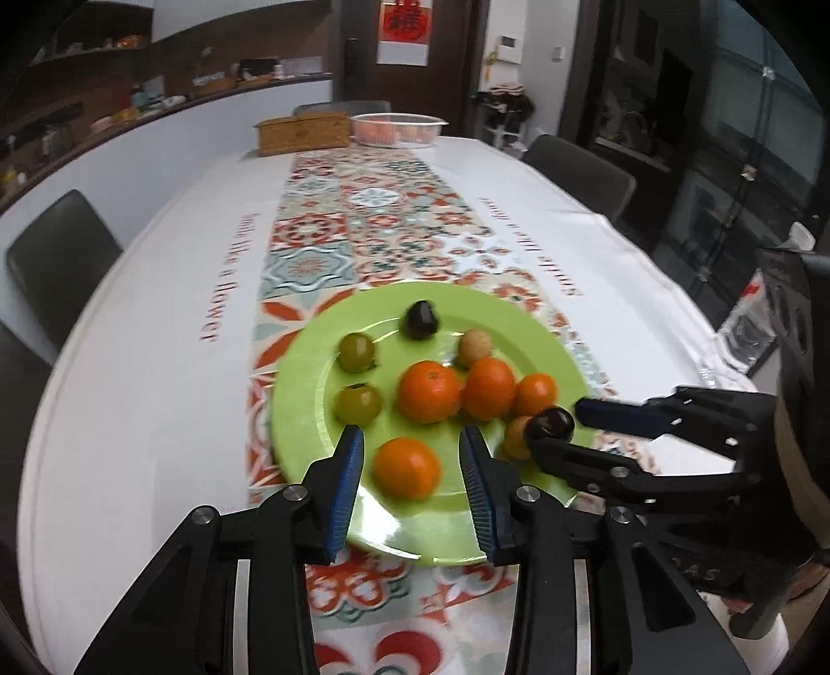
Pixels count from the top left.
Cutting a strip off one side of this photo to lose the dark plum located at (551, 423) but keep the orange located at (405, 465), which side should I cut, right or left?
Right
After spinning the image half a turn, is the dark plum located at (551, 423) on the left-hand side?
Yes
